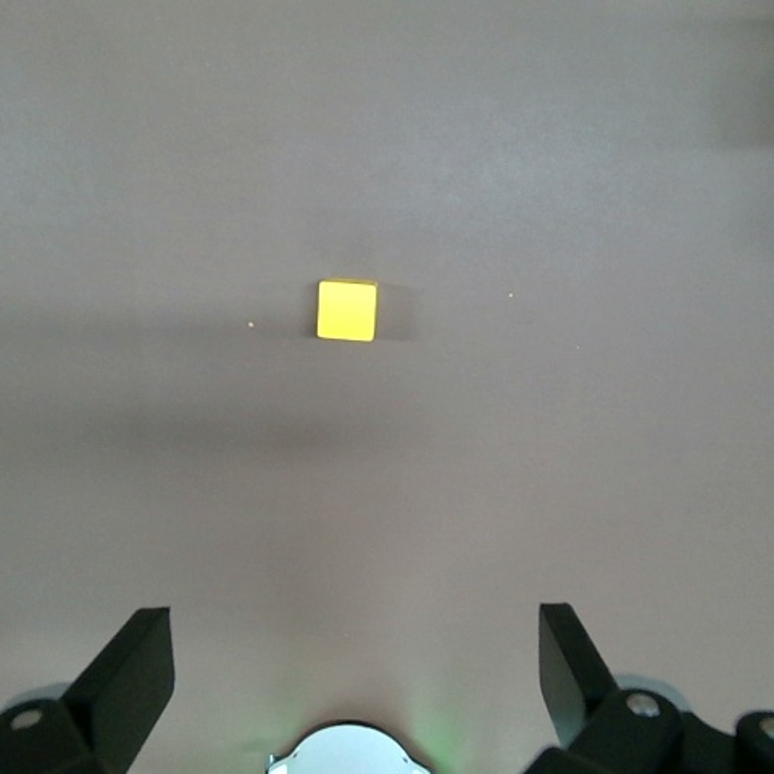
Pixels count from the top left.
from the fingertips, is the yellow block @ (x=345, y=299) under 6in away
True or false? false
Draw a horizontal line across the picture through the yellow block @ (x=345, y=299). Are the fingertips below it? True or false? true
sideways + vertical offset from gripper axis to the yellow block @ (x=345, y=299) 1.2in to the left, 3.7in up
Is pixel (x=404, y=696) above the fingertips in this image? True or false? false
